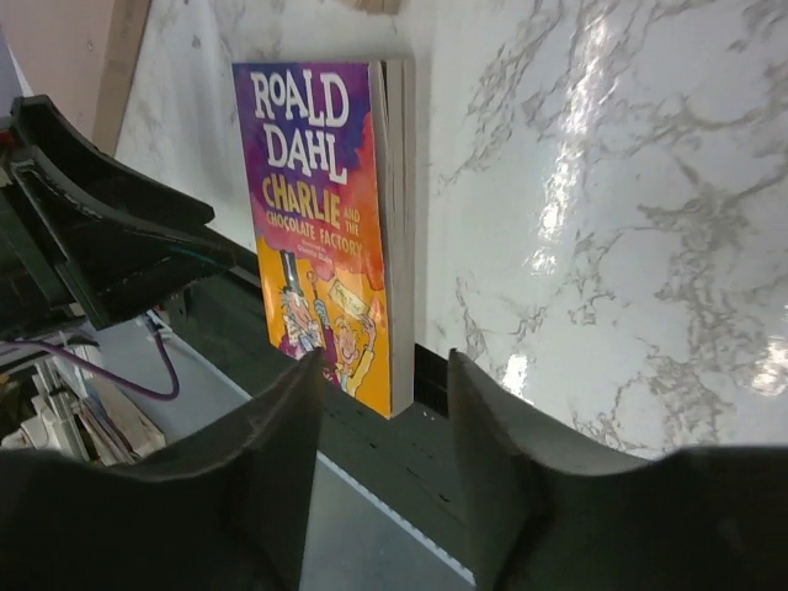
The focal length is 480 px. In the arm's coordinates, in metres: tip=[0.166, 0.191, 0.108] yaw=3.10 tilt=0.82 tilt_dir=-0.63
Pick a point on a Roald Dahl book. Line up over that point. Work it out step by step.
Roald Dahl book: at (304, 113)
Going straight down, the gripper lands at: (532, 271)
Offset right in the picture ~ -0.123 m
Offset up in the picture ~ 0.062 m
Picture right, in the arm's axes = (cos(yaw), sin(yaw)) = (cos(3.10), sin(3.10)) = (-0.999, 0.042)
Picture up, in the arm's axes = (-sin(yaw), cos(yaw)) = (-0.042, -0.999)
Move = offset right * picture right + offset up * picture up = -0.123 * (-0.999, 0.042) + 0.062 * (-0.042, -0.999) = (0.120, -0.067) m
Target = tip + move = (0.166, 0.191) + (0.120, -0.067) = (0.286, 0.124) m
Distance to move = sqrt(0.120**2 + (-0.067)**2) = 0.137 m
Lined up before the move (within 0.02 m)? 0.137 >= 0.02, so no
